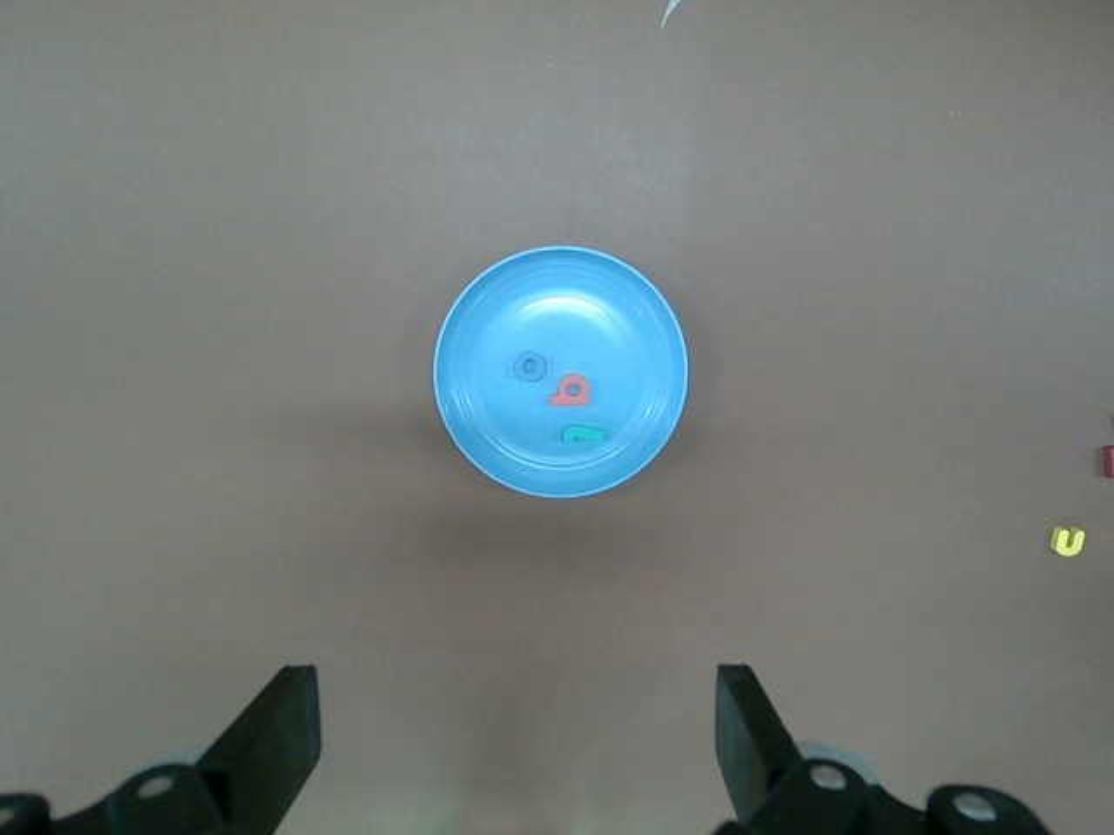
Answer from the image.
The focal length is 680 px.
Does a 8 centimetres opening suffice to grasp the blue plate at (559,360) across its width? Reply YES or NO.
NO

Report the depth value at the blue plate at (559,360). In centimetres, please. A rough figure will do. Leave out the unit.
54

